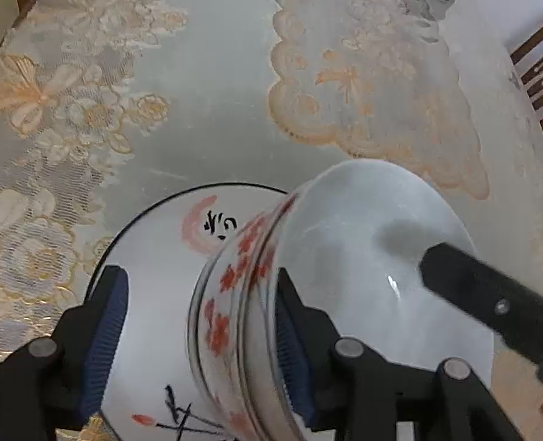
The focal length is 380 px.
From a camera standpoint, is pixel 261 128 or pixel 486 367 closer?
pixel 486 367

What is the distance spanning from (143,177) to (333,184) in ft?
0.53

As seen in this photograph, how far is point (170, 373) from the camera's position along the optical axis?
193 millimetres

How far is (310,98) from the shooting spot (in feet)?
1.12

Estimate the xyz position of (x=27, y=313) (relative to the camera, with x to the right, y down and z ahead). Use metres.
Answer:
(-0.149, 0.064, 0.193)

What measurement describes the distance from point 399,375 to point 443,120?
1.367ft

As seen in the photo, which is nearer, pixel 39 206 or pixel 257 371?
pixel 257 371

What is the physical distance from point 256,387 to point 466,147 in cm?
42.7

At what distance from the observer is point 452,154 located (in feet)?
1.32

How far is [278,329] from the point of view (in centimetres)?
10.2

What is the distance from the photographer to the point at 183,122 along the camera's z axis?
282 mm

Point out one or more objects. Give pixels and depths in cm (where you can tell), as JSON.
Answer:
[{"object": "lace cloth", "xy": [99, 81]}, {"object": "painted white plate", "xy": [160, 227], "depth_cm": 20.1}]

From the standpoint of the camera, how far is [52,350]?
0.07 metres

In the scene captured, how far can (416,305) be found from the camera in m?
0.18

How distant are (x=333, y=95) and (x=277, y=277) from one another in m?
0.29

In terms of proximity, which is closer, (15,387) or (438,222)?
(15,387)

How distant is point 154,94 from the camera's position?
0.28m

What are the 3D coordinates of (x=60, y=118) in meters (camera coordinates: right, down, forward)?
(-0.159, -0.076, 0.243)
